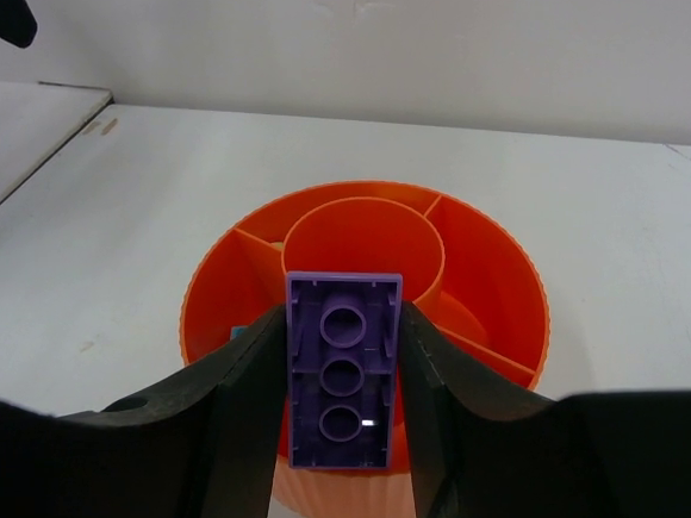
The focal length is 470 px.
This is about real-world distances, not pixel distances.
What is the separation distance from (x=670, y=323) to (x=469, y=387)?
0.275 meters

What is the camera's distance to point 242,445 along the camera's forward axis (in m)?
0.087

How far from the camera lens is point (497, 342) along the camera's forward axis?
0.777 ft

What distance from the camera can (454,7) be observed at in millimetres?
390

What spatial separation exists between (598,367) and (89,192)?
411 millimetres

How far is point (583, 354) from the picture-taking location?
0.899 ft

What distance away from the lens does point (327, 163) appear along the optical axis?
0.419 metres

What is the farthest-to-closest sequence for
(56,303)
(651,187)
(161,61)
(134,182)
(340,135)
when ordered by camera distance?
(161,61) > (340,135) > (134,182) > (651,187) > (56,303)

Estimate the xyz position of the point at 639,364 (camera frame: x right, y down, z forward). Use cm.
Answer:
(17.1, 6.2, 26.7)

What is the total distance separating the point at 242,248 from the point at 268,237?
18 mm

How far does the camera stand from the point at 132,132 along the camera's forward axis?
1.558 ft

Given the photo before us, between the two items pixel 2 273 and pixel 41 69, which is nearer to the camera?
pixel 2 273

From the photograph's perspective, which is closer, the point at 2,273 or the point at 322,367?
the point at 322,367

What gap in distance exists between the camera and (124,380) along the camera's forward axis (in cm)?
28.0

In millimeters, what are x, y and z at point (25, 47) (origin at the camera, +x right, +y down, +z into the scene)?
(-144, -95, 213)

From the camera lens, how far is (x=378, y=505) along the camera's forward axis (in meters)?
0.176

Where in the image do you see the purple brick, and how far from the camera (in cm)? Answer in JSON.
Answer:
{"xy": [342, 374], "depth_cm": 13.7}

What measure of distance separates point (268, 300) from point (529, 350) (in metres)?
0.136
